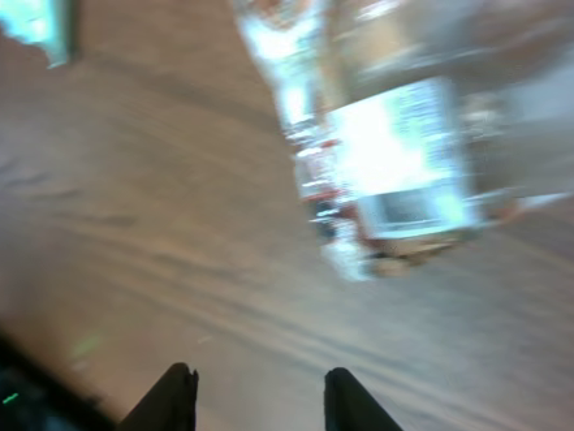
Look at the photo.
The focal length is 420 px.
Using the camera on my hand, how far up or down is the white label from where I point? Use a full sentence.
In gripper coordinates, the vertical delta from the gripper's pointing axis to the white label is 37 mm up.

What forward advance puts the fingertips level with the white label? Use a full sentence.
For the fingertips to be even with the white label, the arm must advance 61 mm.

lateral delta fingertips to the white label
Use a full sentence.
Lining my fingers up with the white label takes a sideways move of 41 mm to the right.

